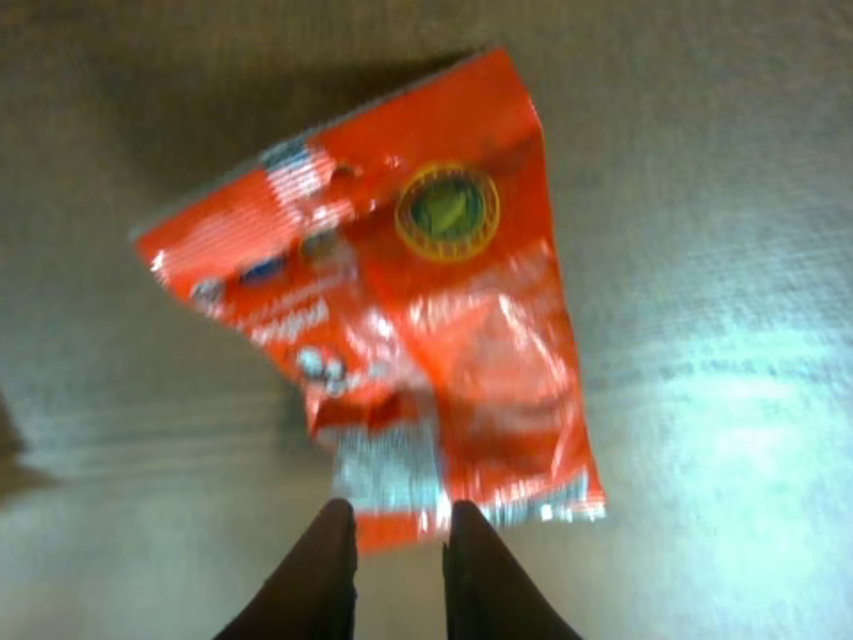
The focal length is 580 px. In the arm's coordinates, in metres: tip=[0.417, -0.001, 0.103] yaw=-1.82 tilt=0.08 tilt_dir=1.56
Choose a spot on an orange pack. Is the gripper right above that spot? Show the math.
Orange pack: pixel (361, 249)
Where the gripper would land: (419, 346)
Error right in the image ≈ -0.016 m
Error up in the image ≈ 0.025 m
Image right, in the arm's axes = (cos(yaw), sin(yaw)) = (cos(-1.82), sin(-1.82)) = (-0.247, -0.969)
Image up, in the arm's axes = (-sin(yaw), cos(yaw)) = (0.969, -0.247)
Move = error right * image right + error up * image up = -0.016 * (-0.247, -0.969) + 0.025 * (0.969, -0.247) = (0.028, 0.009) m
Target = tip + move = (0.417, -0.001) + (0.028, 0.009) = (0.445, 0.008) m
Distance to move = sqrt(0.028^2 + 0.009^2) = 0.029 m
Lined up (within 0.02 m)? 0.029 >= 0.02, so no
